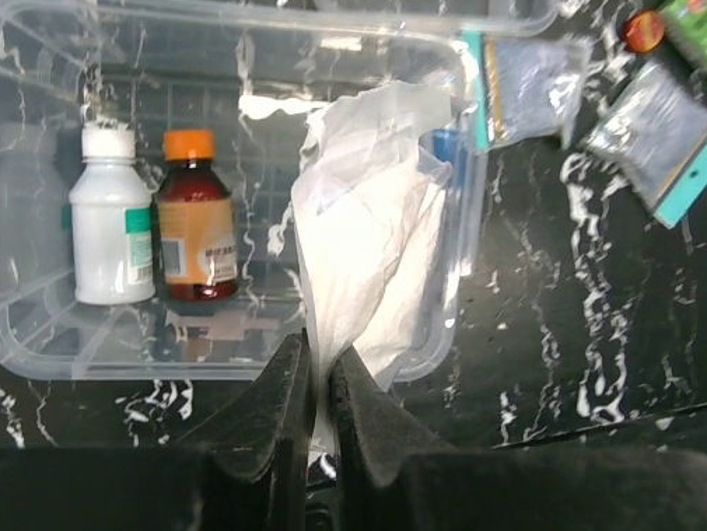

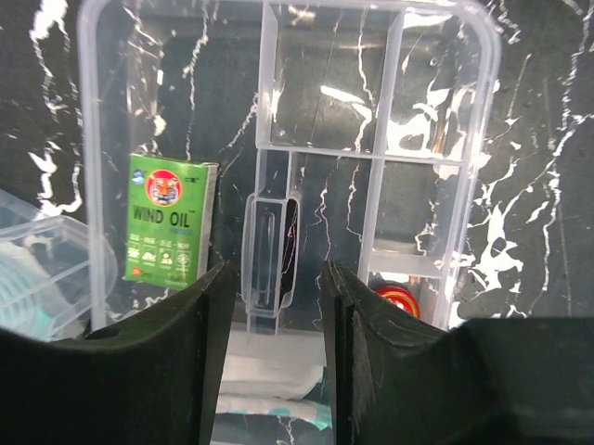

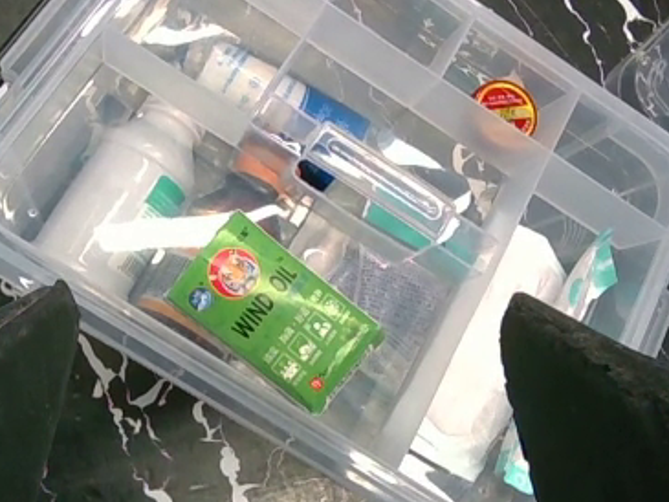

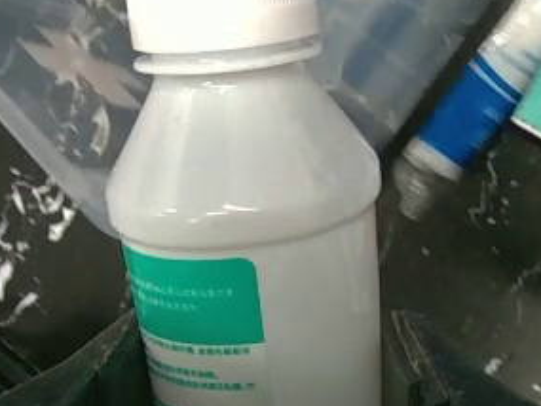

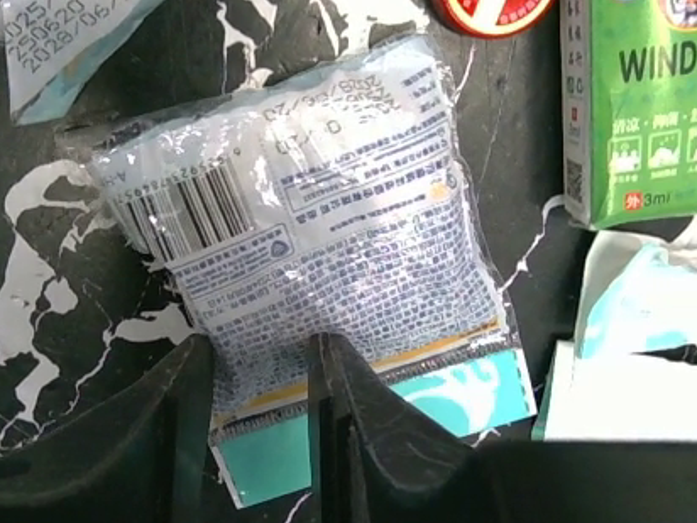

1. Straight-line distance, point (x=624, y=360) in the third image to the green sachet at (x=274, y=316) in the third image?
The Euclidean distance from point (x=624, y=360) in the third image to the green sachet at (x=274, y=316) in the third image measures 11.7 centimetres.
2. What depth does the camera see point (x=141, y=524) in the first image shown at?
In camera coordinates, point (x=141, y=524) in the first image shown has a depth of 3.0 centimetres.
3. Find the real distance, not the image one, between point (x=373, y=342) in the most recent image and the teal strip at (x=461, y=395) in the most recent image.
The segment joining point (x=373, y=342) in the most recent image and the teal strip at (x=461, y=395) in the most recent image has a length of 2.6 centimetres.
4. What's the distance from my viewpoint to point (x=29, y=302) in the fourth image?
The camera sees point (x=29, y=302) in the fourth image at a depth of 41.5 centimetres.
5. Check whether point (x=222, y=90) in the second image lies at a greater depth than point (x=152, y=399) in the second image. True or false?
true
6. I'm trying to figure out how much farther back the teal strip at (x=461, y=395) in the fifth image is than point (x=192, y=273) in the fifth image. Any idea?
Seen from the camera, the teal strip at (x=461, y=395) in the fifth image lies further off than point (x=192, y=273) in the fifth image by about 3.1 centimetres.
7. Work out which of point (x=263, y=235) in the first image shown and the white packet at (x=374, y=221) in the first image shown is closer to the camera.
Of point (x=263, y=235) in the first image shown and the white packet at (x=374, y=221) in the first image shown, the lower depth value goes to the white packet at (x=374, y=221) in the first image shown.
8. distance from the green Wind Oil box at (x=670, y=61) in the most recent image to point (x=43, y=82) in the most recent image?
The direct distance between the green Wind Oil box at (x=670, y=61) in the most recent image and point (x=43, y=82) in the most recent image works out to 11.5 centimetres.
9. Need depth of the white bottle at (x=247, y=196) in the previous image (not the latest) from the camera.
The white bottle at (x=247, y=196) in the previous image (not the latest) has a depth from the camera of 10.7 centimetres.
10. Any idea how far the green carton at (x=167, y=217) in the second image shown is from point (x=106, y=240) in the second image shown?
The distance of the green carton at (x=167, y=217) in the second image shown from point (x=106, y=240) in the second image shown is about 5.1 centimetres.
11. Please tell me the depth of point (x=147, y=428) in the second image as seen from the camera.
The camera's distance to point (x=147, y=428) in the second image comes out to 6.6 centimetres.
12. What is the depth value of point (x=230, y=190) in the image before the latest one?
Seen from the camera, point (x=230, y=190) in the image before the latest one lies at a depth of 10.7 centimetres.
